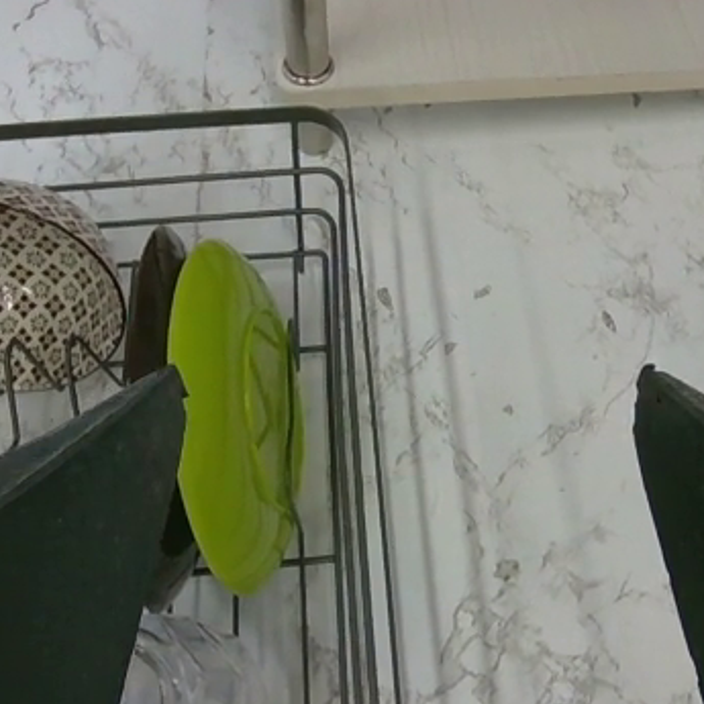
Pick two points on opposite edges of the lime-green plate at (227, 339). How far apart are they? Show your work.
Actual size ≈ 14.0 cm
Opposite edges: (223, 244), (252, 590)
Apparent size = sqrt((252 - 223)^2 + (590 - 244)^2) = 347 px
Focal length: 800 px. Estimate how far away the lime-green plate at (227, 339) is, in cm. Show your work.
Depth = focal length * actual size / apparent size = 800 * 14.0 / 347 = 32.3 cm
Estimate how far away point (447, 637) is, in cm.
36.9
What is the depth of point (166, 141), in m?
0.517
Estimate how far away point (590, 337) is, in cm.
45.0
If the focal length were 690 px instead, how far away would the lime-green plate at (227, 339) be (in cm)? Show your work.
Depth = focal length * actual size / apparent size = 690 * 14.0 / 347 = 27.8 cm
